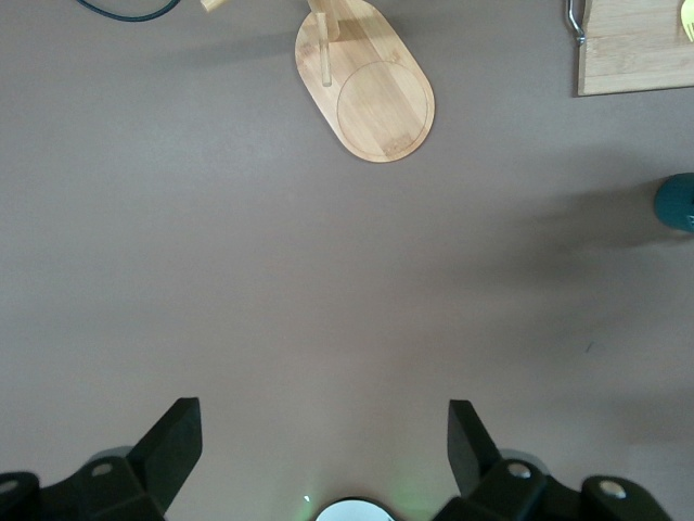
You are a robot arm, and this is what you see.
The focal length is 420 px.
quick q: the surface at x=536, y=411 under 13 inches from the cam? True or false?
false
How far is the surface at x=170, y=86 from where the picture was taken?
22.4 inches
The surface at x=286, y=50 is how far from the camera?
21.8 inches
Is the surface at x=128, y=496 at less than 1.9 inches from the camera? True or false?
false
Which is further into the scene, the surface at x=270, y=421 or the surface at x=675, y=43?
the surface at x=270, y=421
The surface at x=654, y=337 is how far from the camera?
24.5 inches
